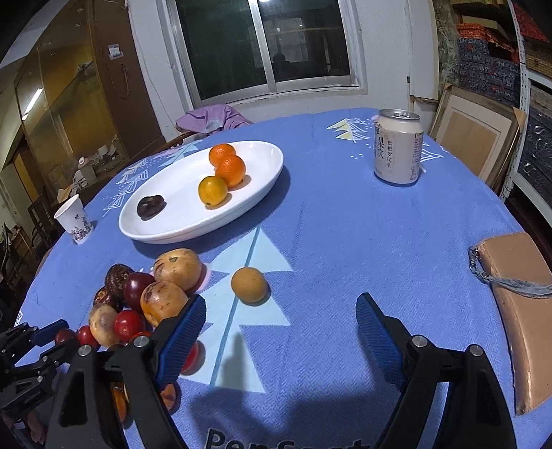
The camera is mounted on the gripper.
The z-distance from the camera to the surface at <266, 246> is 22 cm.
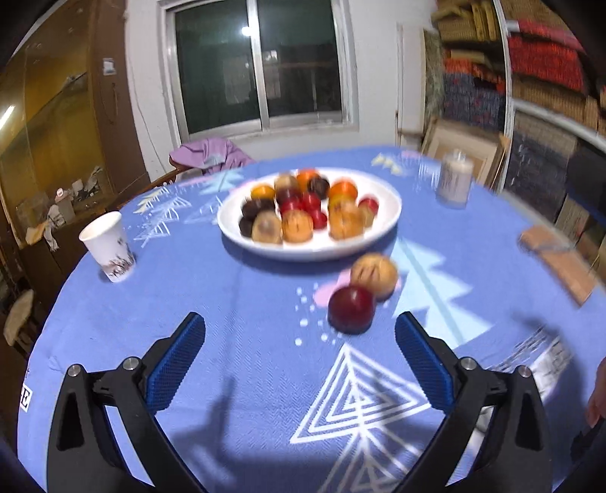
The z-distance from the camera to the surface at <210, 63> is 104 cm.
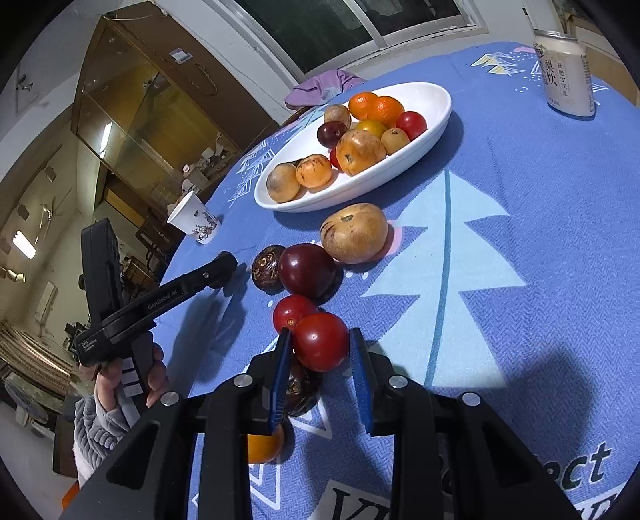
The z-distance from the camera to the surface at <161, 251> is 179 cm.
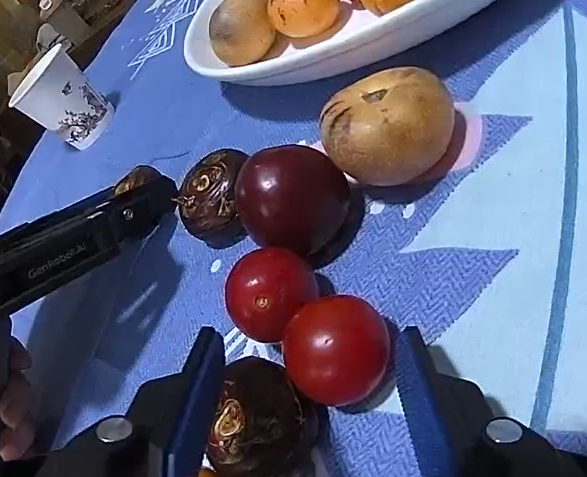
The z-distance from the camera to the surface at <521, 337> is 12 cm.
